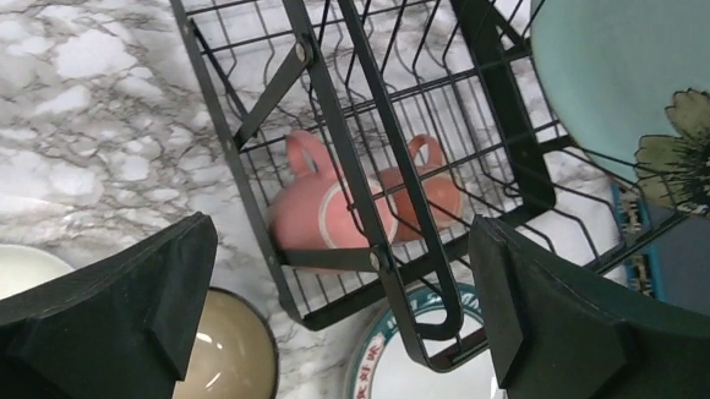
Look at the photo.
Q: Identify which of the flowered plate seen at [640, 38] and the white plate seen at [0, 271] is farther from the gripper's fingertips. Return JSON.
A: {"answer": "white plate"}
Q: Depth from the camera, the white plate seen at [0, 271] as reference: is the rack seen at [291, 17] farther or closer? Return JSON.
A: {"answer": "closer"}
Q: In terms of the image's left and right, which way does the flowered plate seen at [640, 38] go to reach the rack seen at [291, 17]? Return JSON.
A: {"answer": "left"}
Q: In the displayed image, does the white plate seen at [0, 271] lie down or up relative to the rack seen at [291, 17]? Return JSON.
A: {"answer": "down"}
